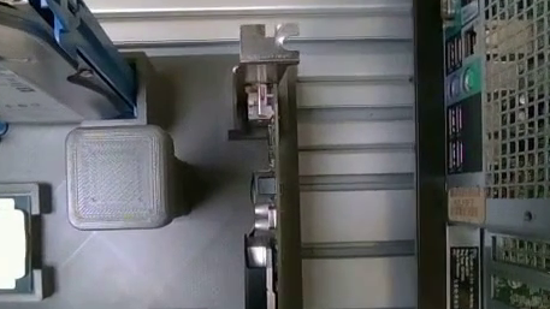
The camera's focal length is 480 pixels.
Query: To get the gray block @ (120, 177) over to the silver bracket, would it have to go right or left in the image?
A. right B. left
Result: A.
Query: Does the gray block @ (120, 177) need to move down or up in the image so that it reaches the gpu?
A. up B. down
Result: B.
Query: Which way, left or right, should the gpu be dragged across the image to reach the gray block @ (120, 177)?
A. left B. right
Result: A.
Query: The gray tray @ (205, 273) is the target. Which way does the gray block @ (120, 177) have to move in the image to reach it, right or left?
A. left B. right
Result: B.
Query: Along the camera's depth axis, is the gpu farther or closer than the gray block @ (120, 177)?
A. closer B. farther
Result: B.
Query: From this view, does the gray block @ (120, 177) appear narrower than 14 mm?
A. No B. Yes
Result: A.
